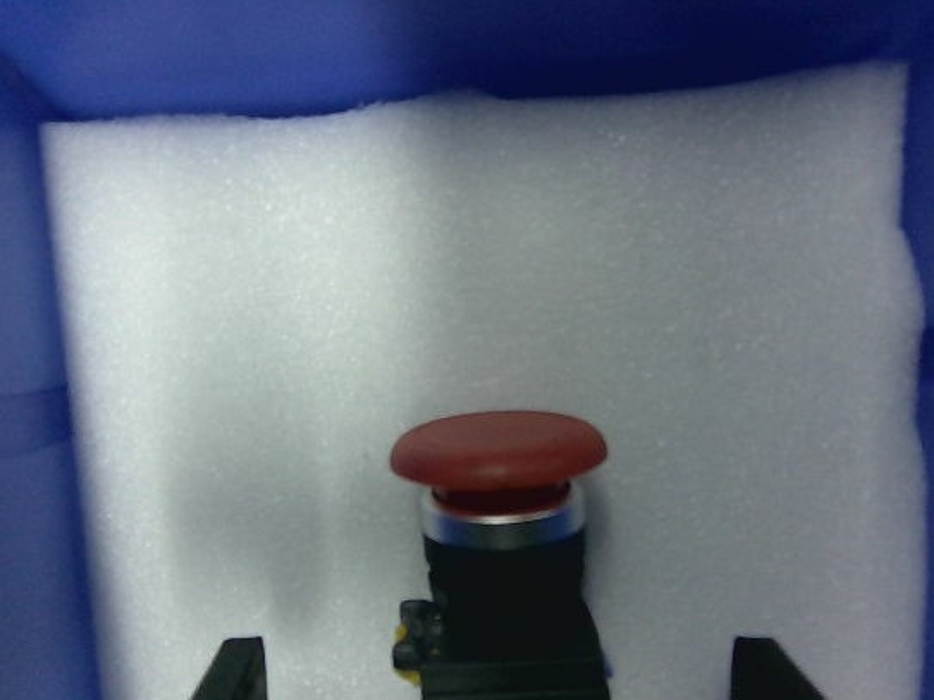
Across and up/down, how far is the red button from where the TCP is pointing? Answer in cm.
left: 0.4 cm; up: 4.7 cm
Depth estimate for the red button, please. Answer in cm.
around 13.2 cm
